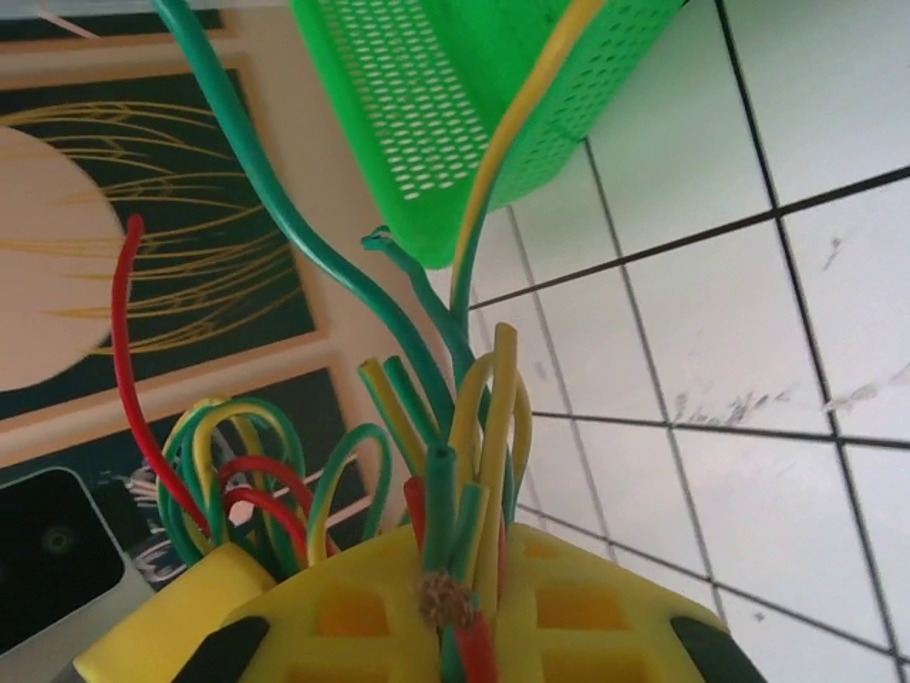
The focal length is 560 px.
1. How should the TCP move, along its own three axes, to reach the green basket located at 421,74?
2.6 cm to the left / 6.9 cm up / 36.3 cm forward
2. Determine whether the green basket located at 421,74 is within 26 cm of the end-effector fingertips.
no
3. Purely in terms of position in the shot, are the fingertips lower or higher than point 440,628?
higher
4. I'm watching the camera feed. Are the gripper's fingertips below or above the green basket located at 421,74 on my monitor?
below
